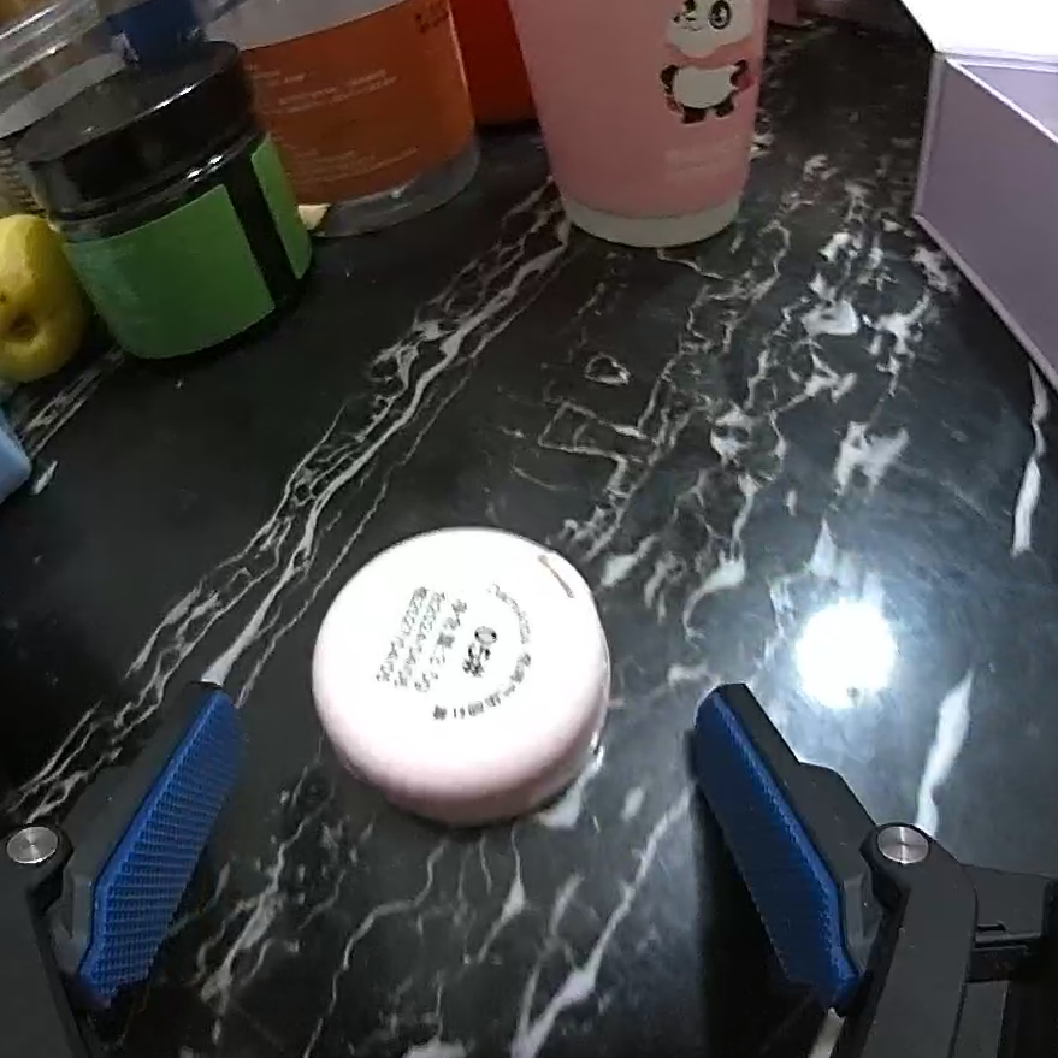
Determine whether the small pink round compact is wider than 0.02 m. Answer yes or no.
yes

